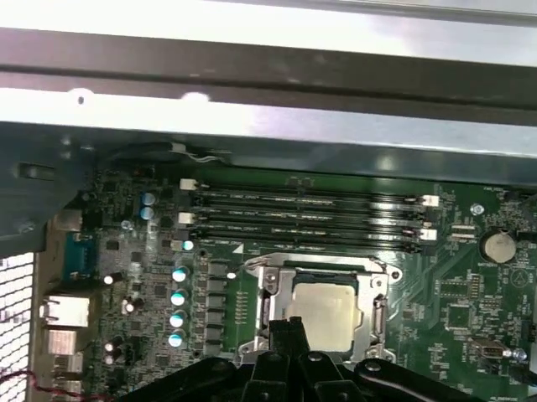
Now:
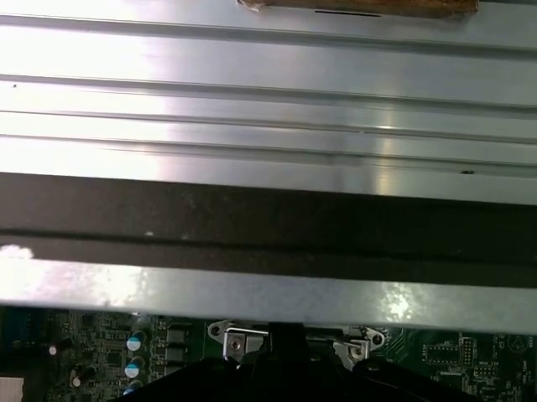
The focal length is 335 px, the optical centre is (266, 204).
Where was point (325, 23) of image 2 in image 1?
out of view
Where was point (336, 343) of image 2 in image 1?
[359, 276]
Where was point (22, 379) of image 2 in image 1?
[87, 299]
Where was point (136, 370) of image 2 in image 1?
[181, 299]
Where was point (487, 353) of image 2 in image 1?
[492, 288]
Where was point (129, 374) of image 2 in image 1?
[175, 302]
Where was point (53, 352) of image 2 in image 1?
[108, 281]
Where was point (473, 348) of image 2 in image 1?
[480, 283]
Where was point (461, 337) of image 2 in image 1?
[470, 274]
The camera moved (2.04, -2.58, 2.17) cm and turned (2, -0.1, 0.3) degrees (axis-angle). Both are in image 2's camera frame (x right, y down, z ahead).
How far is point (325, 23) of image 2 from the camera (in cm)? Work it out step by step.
Same point in image 1: out of view, so can't triangulate
Estimated depth ≈ 22.3 cm
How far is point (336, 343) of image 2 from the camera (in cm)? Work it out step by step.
Same point in image 1: (359, 276)
Lens distortion: small
Without the rotation = (359, 276) rotated by (-2, 0.1, -0.3) degrees = (361, 288)
Disparity in y = 288 - 343 = -55 px
Pixels from centre = 288 - 204 = 84 px
Depth = (focal length · move down - pixels from centre · move ahead) / disparity = (335 · (-2.58) - 84 · 2.17) / (-55) = (-864.3 - 182.28) / (-55) = -1046.58 / (-55) = 19.0 cm
